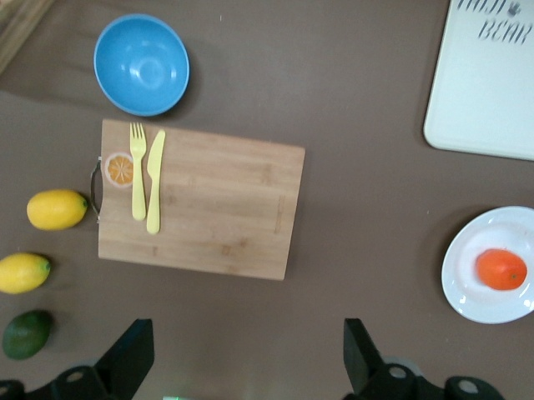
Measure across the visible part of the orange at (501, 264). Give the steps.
True size: about 6.9 cm
Edges: (501, 249), (501, 289)
Size in the image = 289 - 249 = 40 px
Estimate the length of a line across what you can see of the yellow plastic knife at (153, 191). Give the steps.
True size: about 16.6 cm
Edges: (151, 233), (157, 134)
Size in the image = sqrt((157 - 151)^2 + (233 - 134)^2) = 99 px
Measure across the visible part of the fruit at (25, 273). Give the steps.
True size: about 6.2 cm
Edges: (25, 252), (25, 291)
Size in the image = 291 - 252 = 39 px
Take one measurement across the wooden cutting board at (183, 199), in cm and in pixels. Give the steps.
True size: about 32.3 cm
Edges: (103, 187), (294, 216)
Size in the image = sqrt((294 - 103)^2 + (216 - 187)^2) = 193 px
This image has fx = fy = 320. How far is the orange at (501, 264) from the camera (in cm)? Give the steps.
Distance from the camera = focal length * true size / size in the image = 320 * 6.9 / 40 = 55.2 cm
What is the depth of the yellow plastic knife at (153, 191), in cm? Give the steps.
Distance from the camera = focal length * true size / size in the image = 320 * 16.6 / 99 = 53.7 cm
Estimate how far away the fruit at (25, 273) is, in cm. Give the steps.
Distance from the camera = focal length * true size / size in the image = 320 * 6.2 / 39 = 50.9 cm
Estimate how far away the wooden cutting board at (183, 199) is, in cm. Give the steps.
Distance from the camera = focal length * true size / size in the image = 320 * 32.3 / 193 = 53.6 cm
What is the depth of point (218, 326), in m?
0.609
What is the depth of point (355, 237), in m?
0.581
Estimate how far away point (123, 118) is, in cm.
52.3
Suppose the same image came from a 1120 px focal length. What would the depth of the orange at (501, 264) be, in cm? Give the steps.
Distance from the camera = focal length * true size / size in the image = 1120 * 6.9 / 40 = 193.2 cm
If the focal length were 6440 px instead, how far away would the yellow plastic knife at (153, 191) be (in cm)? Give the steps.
Distance from the camera = focal length * true size / size in the image = 6440 * 16.6 / 99 = 1079.8 cm
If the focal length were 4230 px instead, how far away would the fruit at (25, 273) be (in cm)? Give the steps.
Distance from the camera = focal length * true size / size in the image = 4230 * 6.2 / 39 = 672.5 cm
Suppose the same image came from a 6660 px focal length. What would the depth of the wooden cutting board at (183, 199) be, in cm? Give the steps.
Distance from the camera = focal length * true size / size in the image = 6660 * 32.3 / 193 = 1114.6 cm
